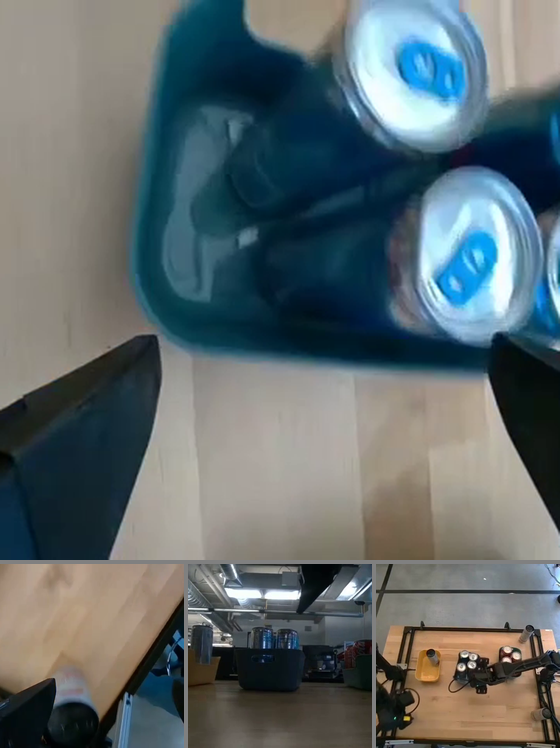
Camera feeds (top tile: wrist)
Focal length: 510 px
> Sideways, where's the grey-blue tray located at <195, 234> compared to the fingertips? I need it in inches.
left by 2.3 inches
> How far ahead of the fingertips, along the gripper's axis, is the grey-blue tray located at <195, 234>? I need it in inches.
6.3 inches
